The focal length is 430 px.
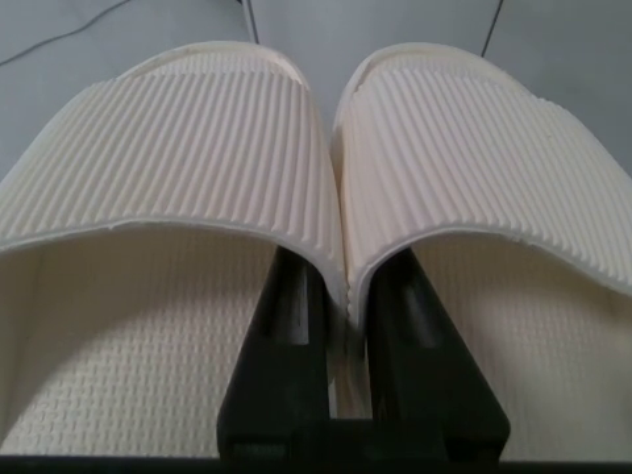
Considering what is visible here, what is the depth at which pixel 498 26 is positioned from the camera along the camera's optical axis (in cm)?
27.2

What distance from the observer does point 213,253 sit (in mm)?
126

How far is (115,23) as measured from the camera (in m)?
1.04

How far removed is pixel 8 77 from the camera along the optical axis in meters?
1.01

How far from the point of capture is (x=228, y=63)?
0.579ft

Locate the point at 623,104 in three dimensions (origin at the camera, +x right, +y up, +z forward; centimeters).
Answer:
(17.1, 7.4, 24.2)

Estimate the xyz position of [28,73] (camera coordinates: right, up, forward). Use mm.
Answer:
(-687, 392, 1009)

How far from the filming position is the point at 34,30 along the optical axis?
3.505 feet

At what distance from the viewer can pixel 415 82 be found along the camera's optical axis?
0.479ft

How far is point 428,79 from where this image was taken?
148 millimetres

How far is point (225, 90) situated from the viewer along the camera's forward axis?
135mm
